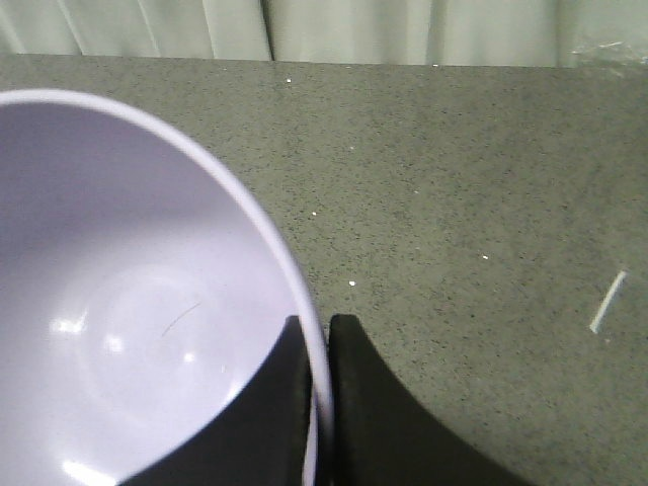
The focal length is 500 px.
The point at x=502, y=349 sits 43.4 cm from the camera.
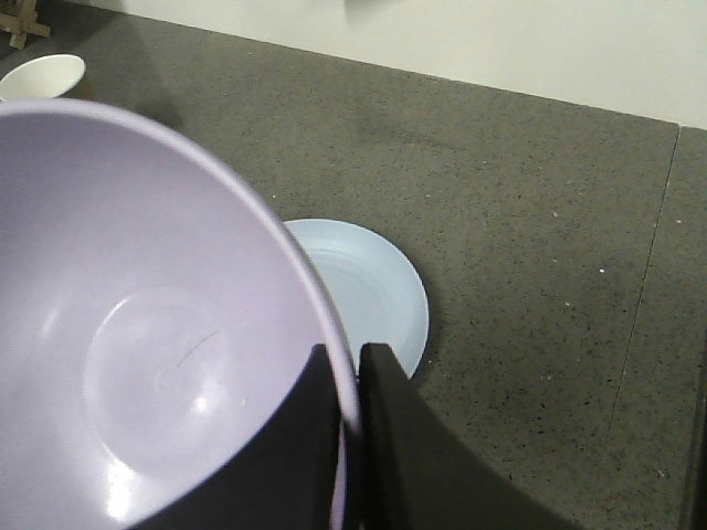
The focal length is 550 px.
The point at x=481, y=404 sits 42.7 cm from the camera.
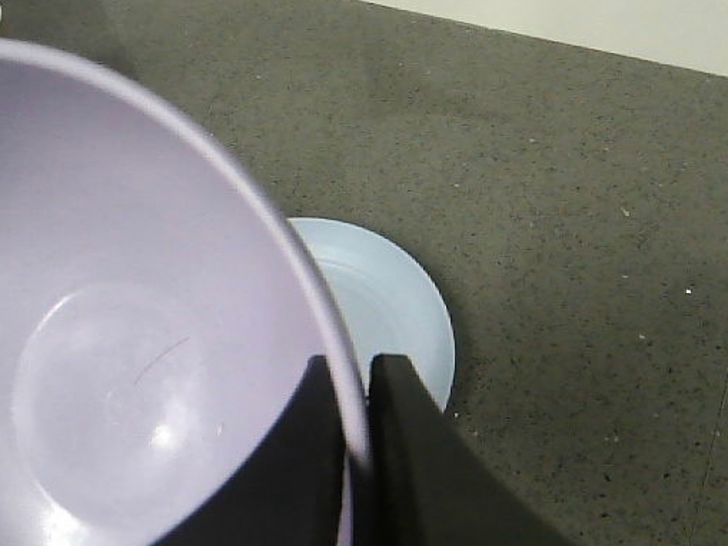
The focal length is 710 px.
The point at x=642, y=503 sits 40.5 cm from the camera.
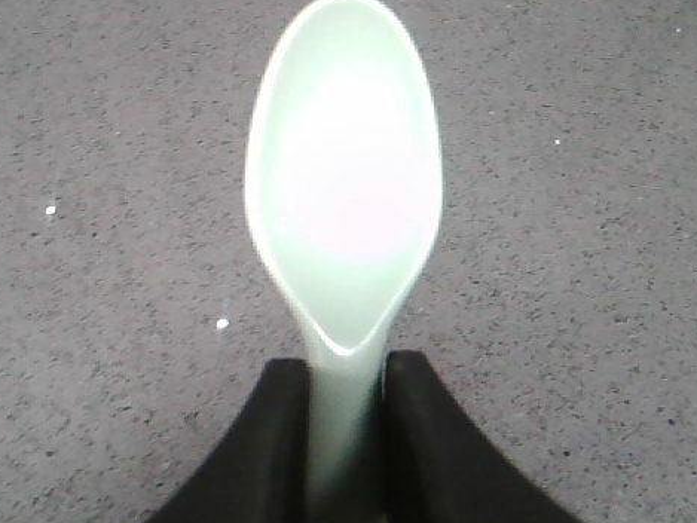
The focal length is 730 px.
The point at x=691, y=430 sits 37.3 cm from the camera.
